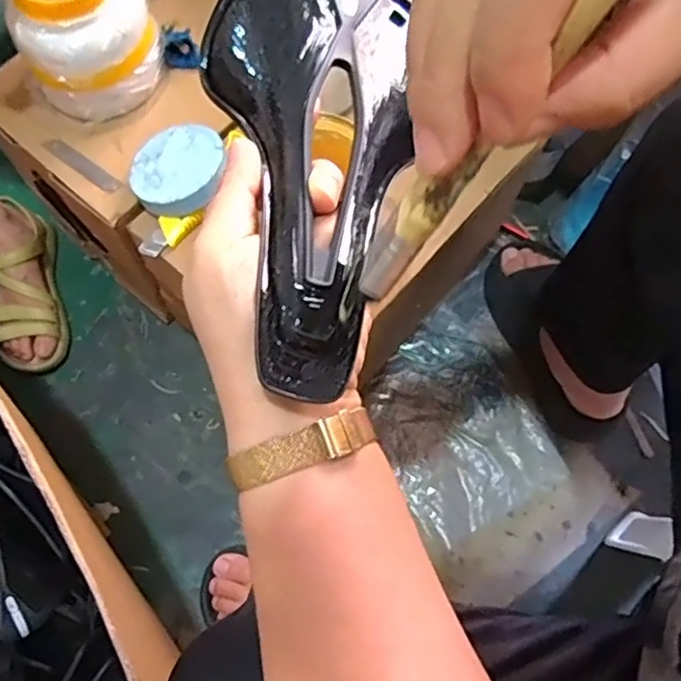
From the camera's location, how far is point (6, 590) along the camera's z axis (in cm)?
59.7

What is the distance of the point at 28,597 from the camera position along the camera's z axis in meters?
0.605

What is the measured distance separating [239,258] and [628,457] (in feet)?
2.242

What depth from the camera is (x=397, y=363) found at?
2.670 ft

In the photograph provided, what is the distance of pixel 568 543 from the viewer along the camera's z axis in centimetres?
74.7

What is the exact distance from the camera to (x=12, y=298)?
760 mm

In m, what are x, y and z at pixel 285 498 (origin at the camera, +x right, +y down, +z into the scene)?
(-0.021, 0.060, 0.234)

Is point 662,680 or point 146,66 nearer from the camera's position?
point 662,680

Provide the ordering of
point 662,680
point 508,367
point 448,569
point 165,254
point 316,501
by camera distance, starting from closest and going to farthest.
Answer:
point 316,501, point 662,680, point 165,254, point 448,569, point 508,367

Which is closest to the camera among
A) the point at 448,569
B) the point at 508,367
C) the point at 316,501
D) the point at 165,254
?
the point at 316,501

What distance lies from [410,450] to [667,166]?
0.447 metres

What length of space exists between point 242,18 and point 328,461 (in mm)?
227

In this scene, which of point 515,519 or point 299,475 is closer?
point 299,475

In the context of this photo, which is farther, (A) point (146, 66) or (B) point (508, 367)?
(B) point (508, 367)

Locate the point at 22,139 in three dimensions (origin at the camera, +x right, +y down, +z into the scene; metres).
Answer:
(-0.326, -0.206, 0.624)

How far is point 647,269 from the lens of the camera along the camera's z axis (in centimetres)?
45.8

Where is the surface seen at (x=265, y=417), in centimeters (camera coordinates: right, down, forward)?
(-2.9, 3.0, 24.0)

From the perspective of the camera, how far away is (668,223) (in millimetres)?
433

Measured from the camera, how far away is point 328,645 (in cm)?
22.2

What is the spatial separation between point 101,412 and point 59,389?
63 millimetres

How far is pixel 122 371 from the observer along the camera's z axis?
803 mm

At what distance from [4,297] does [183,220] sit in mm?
334
